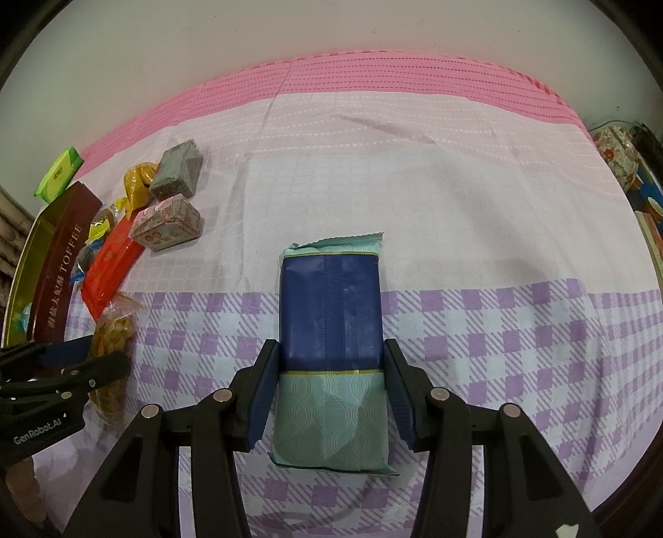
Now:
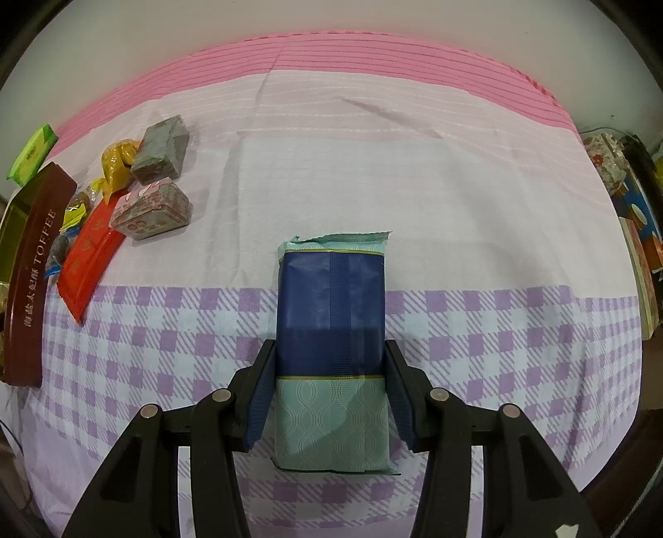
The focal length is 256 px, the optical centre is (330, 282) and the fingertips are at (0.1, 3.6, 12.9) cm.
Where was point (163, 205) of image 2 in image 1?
[175, 218]
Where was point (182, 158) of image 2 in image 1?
[195, 179]
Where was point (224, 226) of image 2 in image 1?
[230, 239]
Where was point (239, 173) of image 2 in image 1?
[245, 191]
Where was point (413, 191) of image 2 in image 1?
[407, 196]
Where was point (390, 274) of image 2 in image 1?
[383, 275]
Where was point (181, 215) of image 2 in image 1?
[193, 228]
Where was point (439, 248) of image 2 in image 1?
[435, 248]
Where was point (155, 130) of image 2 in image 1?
[171, 153]
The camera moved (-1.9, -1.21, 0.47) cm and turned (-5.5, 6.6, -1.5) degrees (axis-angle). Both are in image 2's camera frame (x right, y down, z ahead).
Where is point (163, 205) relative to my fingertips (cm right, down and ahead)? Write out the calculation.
Match in image 1: (175, 218)
Lens distortion: large, but it has little effect on this depth
Without the rotation = (175, 218) rotated by (5.5, -6.6, 1.5) degrees = (128, 180)
Disparity in x = 128 - 163 = -35 px
Pixels from centre = 128 - 330 = -202 px
Depth = (focal length · move right - pixels from centre · move ahead) / disparity = (256 · (-1.9) - (-202) · 0.47) / (-35) = (-486.4 - (-94.94)) / (-35) = -391.46 / (-35) = 11.2 cm
Right of the camera ≈ -9.0 cm
Down from the camera ≈ -4.1 cm
From the fingertips = (right, down, depth) - fingertips = (-9.0, -4.1, 11.2) - (0.1, 3.6, 12.9) = (-9.1, -7.7, -1.7) cm
Between the fingers? no
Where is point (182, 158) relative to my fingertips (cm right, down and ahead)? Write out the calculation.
Match in image 1: (195, 179)
Lens distortion: too large to triangulate
Estimated depth ≈ 15.9 cm
Right of the camera ≈ -11.6 cm
Down from the camera ≈ -9.7 cm
From the fingertips = (right, down, depth) - fingertips = (-11.6, -9.7, 15.9) - (0.1, 3.6, 12.9) = (-11.7, -13.3, 3.0) cm
Between the fingers? no
